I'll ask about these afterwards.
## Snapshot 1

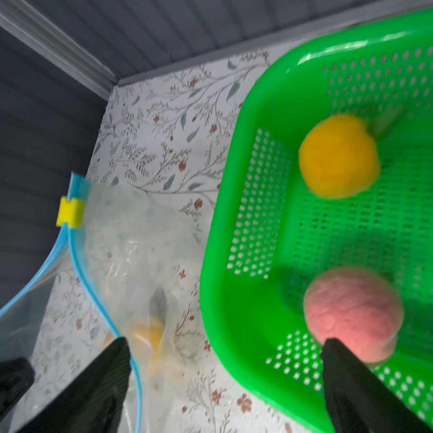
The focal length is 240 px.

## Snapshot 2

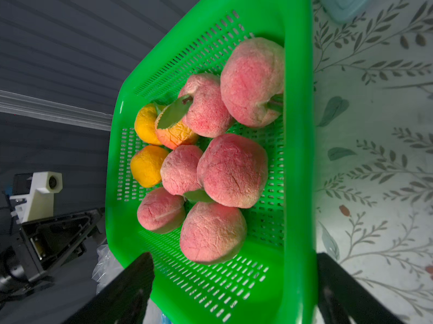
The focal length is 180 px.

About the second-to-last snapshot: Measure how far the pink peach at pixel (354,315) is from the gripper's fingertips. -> Approx. 114 mm.
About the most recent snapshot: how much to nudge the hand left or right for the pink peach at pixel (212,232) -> 21 mm to the left.
